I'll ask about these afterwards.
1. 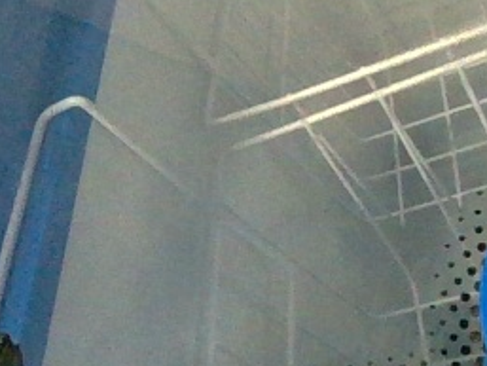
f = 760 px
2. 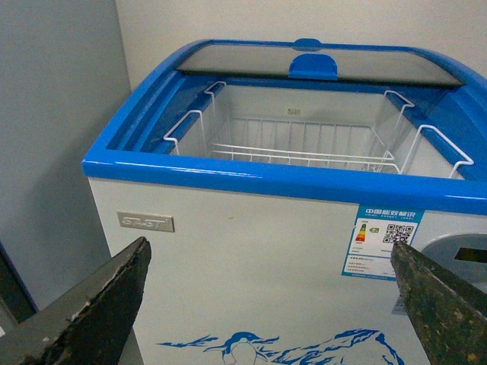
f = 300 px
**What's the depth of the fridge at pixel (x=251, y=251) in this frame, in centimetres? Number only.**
36.8

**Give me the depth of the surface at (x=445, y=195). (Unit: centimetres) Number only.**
28.9

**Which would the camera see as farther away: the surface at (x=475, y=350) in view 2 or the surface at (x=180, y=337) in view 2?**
surface at (x=180, y=337) in view 2

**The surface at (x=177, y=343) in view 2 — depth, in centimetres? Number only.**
50.7

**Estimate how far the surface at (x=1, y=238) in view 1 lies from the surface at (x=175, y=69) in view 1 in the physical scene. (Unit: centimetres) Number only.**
15.5

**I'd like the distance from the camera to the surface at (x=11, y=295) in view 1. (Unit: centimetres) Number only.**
26.9

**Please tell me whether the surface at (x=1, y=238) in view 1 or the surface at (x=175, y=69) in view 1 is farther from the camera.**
surface at (x=175, y=69) in view 1

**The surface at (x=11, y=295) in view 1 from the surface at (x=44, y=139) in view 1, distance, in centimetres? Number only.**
7.3

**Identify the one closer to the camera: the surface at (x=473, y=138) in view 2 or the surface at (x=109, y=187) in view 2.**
surface at (x=109, y=187) in view 2

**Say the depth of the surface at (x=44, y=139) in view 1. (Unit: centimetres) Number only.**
31.4

